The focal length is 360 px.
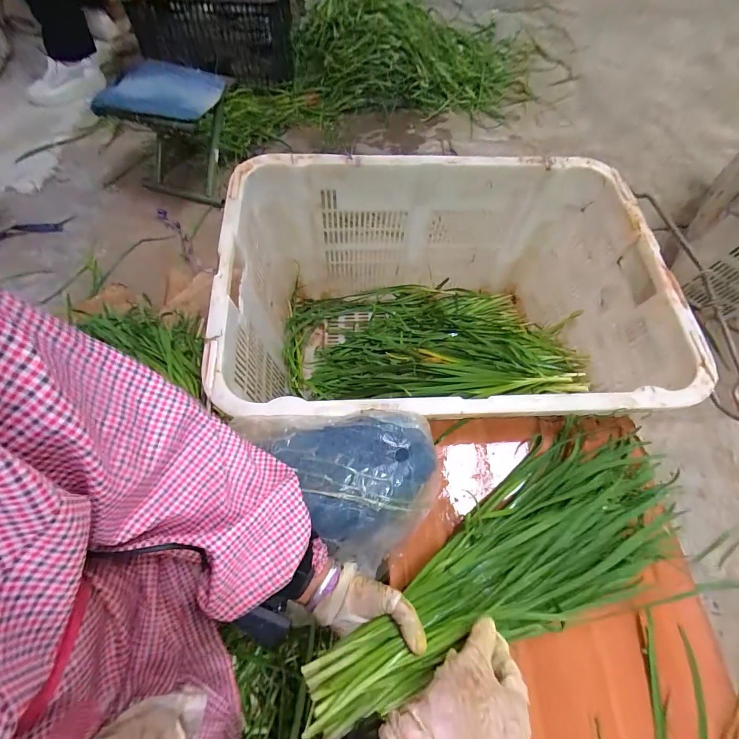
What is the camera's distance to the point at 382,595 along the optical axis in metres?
0.375

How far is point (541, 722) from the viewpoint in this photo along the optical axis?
398mm

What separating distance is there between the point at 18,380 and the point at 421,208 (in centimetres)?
65.7

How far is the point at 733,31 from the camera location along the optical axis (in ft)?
3.319

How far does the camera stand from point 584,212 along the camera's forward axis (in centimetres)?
68.6

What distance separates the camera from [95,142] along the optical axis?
3.858 feet

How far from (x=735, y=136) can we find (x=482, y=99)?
752 millimetres

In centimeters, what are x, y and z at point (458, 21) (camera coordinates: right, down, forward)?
(32.1, -125.8, 132.0)

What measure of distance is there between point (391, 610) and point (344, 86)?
51.68 inches

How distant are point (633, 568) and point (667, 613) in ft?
0.223

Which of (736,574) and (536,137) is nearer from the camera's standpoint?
(736,574)

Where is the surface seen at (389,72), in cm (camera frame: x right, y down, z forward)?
(5.7, -85.5, 104.9)

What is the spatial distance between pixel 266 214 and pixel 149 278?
439 mm

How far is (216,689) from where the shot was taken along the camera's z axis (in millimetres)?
423

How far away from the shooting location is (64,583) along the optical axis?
0.219m

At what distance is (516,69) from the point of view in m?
1.272

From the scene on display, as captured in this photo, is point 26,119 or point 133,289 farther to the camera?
point 26,119

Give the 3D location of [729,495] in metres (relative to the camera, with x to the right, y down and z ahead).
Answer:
(0.764, 0.267, 0.773)

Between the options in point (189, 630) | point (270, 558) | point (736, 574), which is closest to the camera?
point (270, 558)

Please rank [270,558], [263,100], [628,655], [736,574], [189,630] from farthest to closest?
[263,100], [736,574], [628,655], [189,630], [270,558]

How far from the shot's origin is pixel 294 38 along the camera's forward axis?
120.4cm

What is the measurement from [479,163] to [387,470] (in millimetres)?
536

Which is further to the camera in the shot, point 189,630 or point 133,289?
point 133,289
